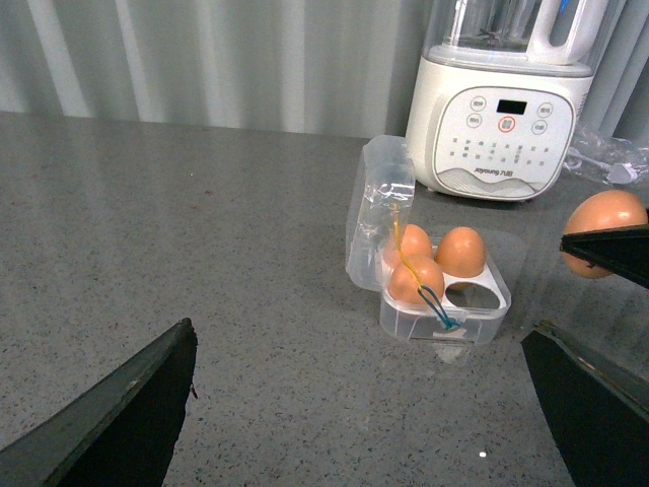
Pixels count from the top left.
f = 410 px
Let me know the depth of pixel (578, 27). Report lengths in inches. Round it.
18
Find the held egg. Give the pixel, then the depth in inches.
(605, 218), 9 inches
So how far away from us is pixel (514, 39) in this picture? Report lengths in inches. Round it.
21
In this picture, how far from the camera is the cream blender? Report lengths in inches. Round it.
18
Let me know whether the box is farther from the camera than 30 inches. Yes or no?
No
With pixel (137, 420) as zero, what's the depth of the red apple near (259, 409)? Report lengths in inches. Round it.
Not in this picture
